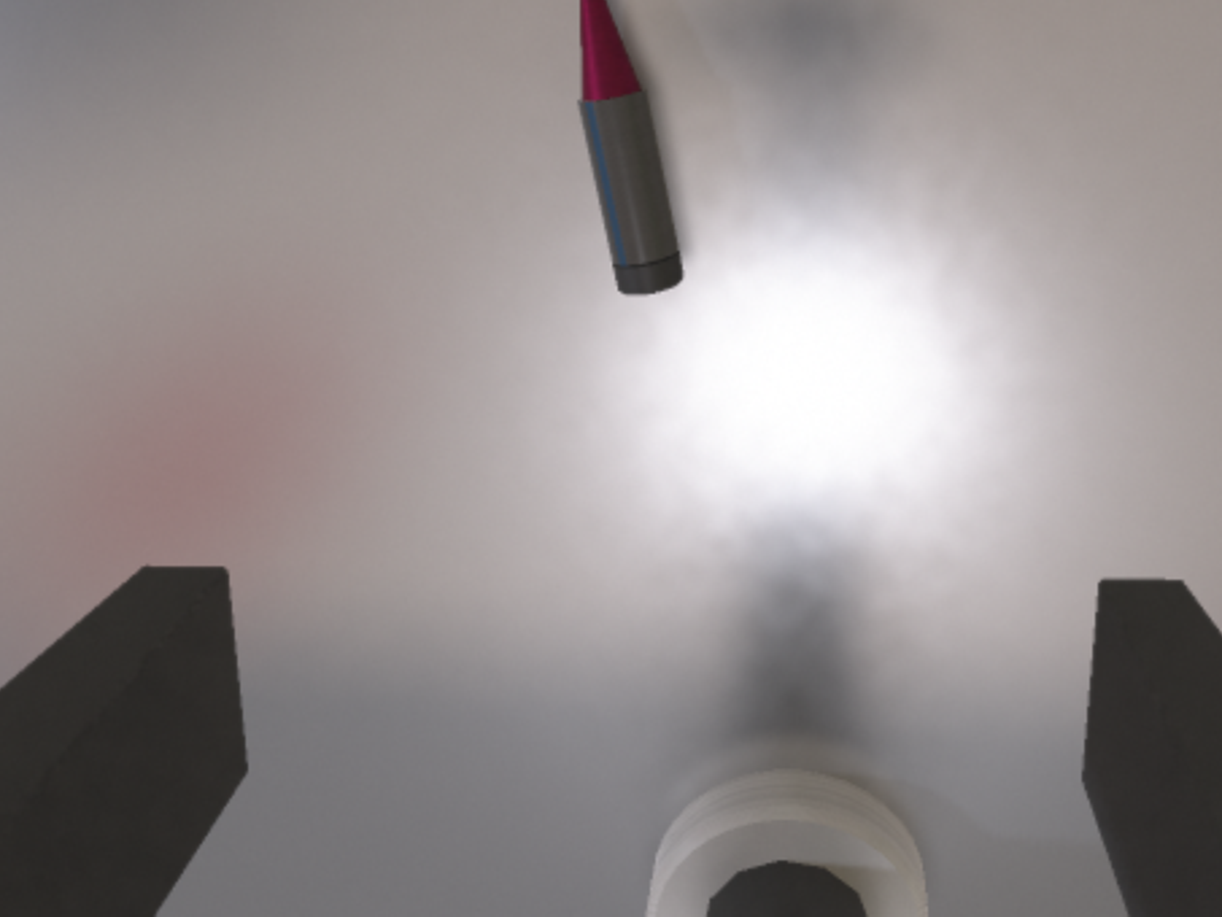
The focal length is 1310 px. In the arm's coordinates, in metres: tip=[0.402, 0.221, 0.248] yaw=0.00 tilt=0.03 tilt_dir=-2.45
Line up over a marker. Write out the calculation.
Marker: pixel (624, 152)
Spot straight below the gripper: (775, 147)
Offset right in the picture ≈ -0.039 m
Offset up in the picture ≈ 0.002 m
Picture right, in the arm's axes = (cos(yaw), sin(yaw)) = (cos(0.00), sin(0.00)) = (1.000, 0.000)
Picture up, in the arm's axes = (-sin(yaw), cos(yaw)) = (0.000, 1.000)
Move = offset right × picture right + offset up × picture up = -0.039 × (1.000, 0.000) + 0.002 × (0.000, 1.000) = (-0.039, 0.002) m
Goal = tip + move = (0.402, 0.221) + (-0.039, 0.002) = (0.363, 0.223) m
Distance to move = √((-0.039)² + 0.002²) = 0.039 m
Lined up to begin with (within 0.02 m)? 0.039 ≥ 0.02, so no
